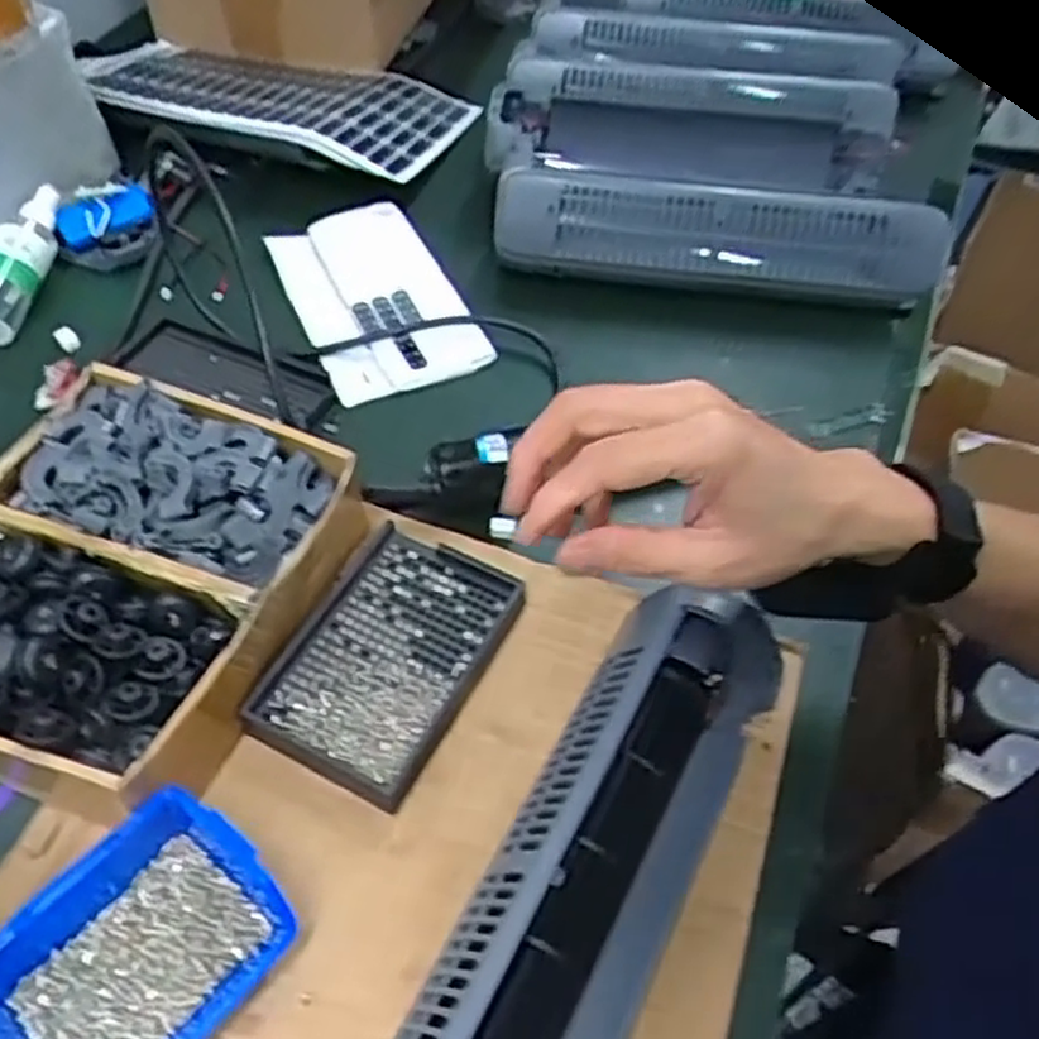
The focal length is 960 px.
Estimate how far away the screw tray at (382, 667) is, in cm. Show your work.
Endpoints: (452, 548), (311, 770)
Physical size ≈ 13.7 cm
Apparent size = √((452 − 311)² + (770 − 548)²) = 263 px
Depth = focal length × physical size / apparent size = 960 × 13.7 / 263 = 50.0 cm
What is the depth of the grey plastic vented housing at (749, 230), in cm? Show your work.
Endpoints: (493, 215), (948, 258)
Physical size ≈ 34.4 cm
Apparent size = √((948 − 493)² + (258 − 215)²) = 457 px
Depth = focal length × physical size / apparent size = 960 × 34.4 / 457 = 72.3 cm
